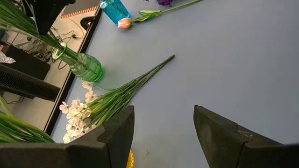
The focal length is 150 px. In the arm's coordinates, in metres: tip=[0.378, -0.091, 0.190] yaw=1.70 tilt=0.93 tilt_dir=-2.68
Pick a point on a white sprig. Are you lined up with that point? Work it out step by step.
White sprig: at (105, 103)
Where the gripper would land if lowered vertically: (202, 145)
Error right in the picture ≈ -0.211 m
Error up in the picture ≈ 0.106 m
Picture right, in the arm's axes = (cos(yaw), sin(yaw)) = (cos(1.70), sin(1.70)) = (-0.129, 0.992)
Picture up, in the arm's axes = (-sin(yaw), cos(yaw)) = (-0.992, -0.129)
Move = error right × picture right + error up × picture up = -0.211 × (-0.129, 0.992) + 0.106 × (-0.992, -0.129) = (-0.078, -0.223) m
Target = tip + move = (0.378, -0.091) + (-0.078, -0.223) = (0.300, -0.314) m
Length of the move = √((-0.078)² + (-0.223)²) = 0.236 m
Lined up (within 0.02 m)? 0.236 ≥ 0.02, so no
